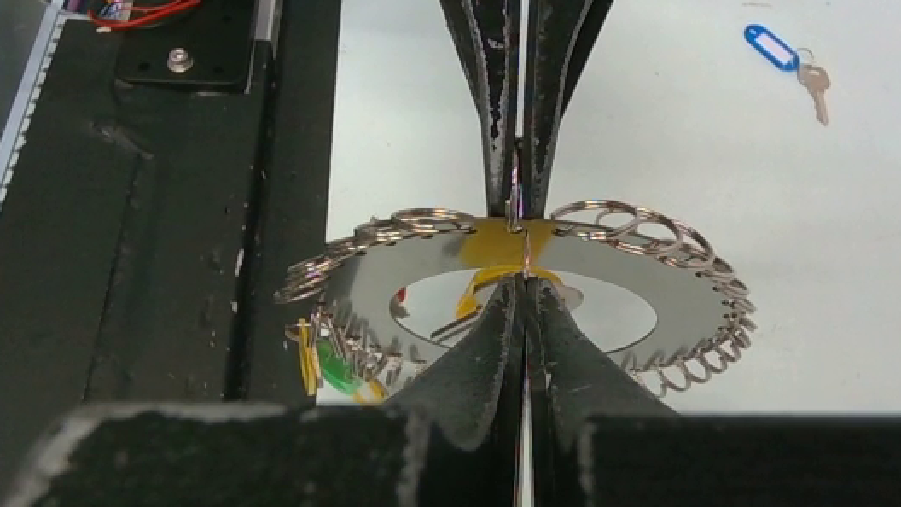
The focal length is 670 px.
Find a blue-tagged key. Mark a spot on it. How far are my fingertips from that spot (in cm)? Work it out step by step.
Where the fingertips would meet: at (526, 291), depth ≈ 14.9 cm
Blue-tagged key: at (772, 48), depth ≈ 49.9 cm
Forward = object depth − fingertip depth = 49.9 − 14.9 = 35.0 cm
Right of the fingertips ≈ 18.2 cm
Down from the fingertips ≈ -14.2 cm
Straight-line distance = √(forward² + right² + down²) = √(35.0² + 18.2² + (-14.2)²) = 41.9 cm
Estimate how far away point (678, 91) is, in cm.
46.2
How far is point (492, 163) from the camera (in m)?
0.158
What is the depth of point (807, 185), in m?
0.445
